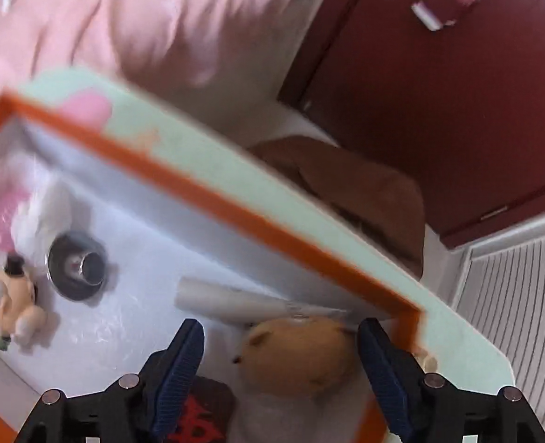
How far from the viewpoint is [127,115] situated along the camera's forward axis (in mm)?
186

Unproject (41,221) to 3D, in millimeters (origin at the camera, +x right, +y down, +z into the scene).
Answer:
(-120, -4, 114)

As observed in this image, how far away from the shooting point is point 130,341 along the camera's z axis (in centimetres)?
12.9

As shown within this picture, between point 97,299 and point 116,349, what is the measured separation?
0.030 m

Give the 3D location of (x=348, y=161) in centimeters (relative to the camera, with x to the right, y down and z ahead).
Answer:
(17.4, -14.0, 63.6)

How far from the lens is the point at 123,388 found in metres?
0.063

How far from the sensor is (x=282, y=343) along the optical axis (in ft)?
0.359

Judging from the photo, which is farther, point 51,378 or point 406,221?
point 406,221

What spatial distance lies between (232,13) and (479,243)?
928mm

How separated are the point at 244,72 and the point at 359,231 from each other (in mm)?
453

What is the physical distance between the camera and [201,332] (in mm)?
102

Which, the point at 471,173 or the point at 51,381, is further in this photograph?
the point at 471,173

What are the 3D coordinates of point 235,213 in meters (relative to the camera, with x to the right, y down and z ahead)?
(-0.015, -0.003, 0.112)

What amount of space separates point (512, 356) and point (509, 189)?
441mm

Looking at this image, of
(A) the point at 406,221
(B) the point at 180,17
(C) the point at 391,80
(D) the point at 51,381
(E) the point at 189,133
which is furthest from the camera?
(C) the point at 391,80

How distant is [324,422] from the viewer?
0.398 feet

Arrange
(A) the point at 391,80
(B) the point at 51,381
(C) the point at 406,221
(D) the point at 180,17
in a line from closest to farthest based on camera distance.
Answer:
1. (B) the point at 51,381
2. (D) the point at 180,17
3. (C) the point at 406,221
4. (A) the point at 391,80

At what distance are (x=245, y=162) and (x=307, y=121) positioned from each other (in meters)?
0.792

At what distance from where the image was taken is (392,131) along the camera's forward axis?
744mm

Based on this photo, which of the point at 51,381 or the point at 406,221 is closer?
the point at 51,381

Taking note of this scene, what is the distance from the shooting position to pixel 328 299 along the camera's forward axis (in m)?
0.134

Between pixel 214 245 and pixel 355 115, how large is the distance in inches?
30.32

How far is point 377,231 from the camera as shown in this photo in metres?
0.533
